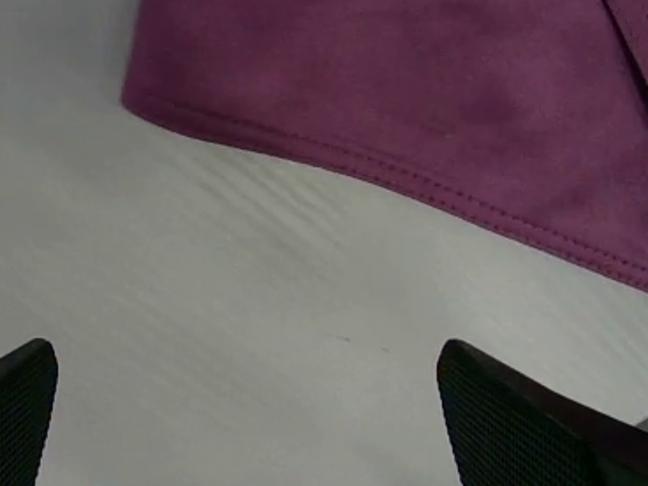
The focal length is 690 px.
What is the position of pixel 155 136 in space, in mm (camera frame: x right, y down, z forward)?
(-44, -28, 177)

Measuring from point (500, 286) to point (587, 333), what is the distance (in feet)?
0.11

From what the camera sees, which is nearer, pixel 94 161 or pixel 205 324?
pixel 94 161

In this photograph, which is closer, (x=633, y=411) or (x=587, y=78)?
(x=587, y=78)

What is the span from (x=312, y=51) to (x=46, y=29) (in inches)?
2.52

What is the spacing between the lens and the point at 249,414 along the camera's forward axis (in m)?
0.23

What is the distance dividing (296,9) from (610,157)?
0.09 metres

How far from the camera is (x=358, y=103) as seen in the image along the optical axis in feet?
0.58

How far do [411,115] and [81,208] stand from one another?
0.09 metres

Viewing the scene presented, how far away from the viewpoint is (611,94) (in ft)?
0.59

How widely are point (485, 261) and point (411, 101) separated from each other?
5.4 centimetres

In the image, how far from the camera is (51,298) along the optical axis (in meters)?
0.20

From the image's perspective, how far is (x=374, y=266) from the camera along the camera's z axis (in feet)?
0.66

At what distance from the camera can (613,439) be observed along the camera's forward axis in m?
0.10

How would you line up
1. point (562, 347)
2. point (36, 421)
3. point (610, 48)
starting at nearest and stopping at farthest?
point (36, 421), point (610, 48), point (562, 347)

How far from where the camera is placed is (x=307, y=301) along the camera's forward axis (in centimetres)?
20.7

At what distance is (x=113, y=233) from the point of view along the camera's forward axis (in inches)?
7.51

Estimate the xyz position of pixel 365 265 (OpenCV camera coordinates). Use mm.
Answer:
(12, 6, 201)

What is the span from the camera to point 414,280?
0.674ft

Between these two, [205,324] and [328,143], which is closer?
[328,143]

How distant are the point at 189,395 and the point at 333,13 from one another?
0.13 m

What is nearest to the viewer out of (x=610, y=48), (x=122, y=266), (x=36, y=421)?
(x=36, y=421)

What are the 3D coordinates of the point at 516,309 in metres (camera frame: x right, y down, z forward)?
(0.057, 0.020, 0.213)
